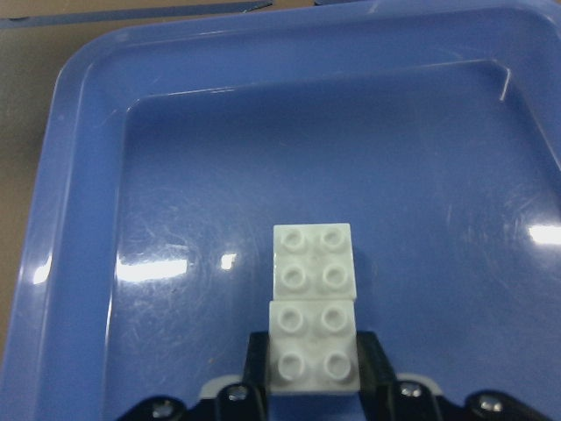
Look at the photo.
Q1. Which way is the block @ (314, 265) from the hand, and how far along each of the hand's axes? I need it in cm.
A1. right: 0.1 cm / up: 3.6 cm / forward: 0.5 cm

